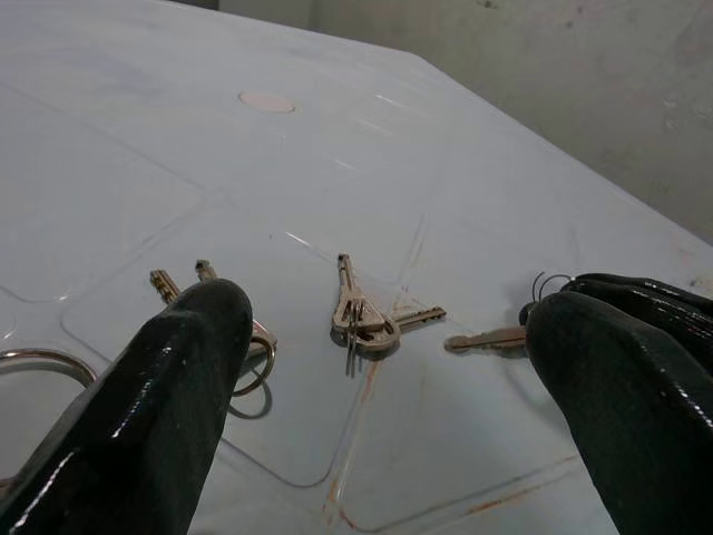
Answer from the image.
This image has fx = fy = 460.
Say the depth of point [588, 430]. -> 8 centimetres
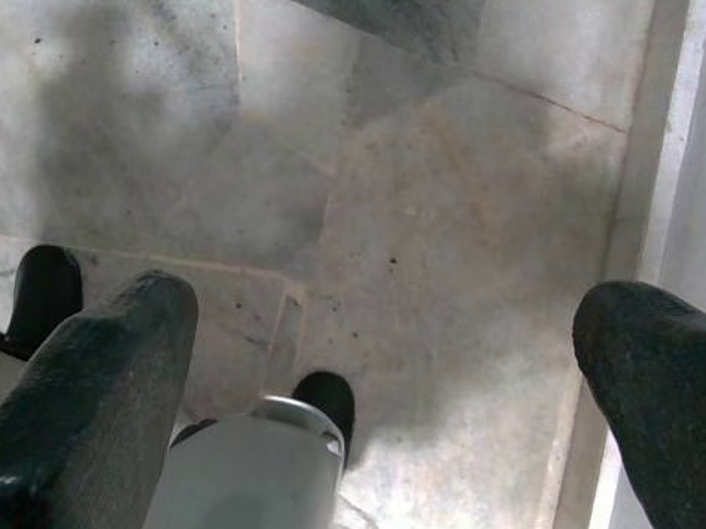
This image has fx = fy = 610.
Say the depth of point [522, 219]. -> 64 centimetres
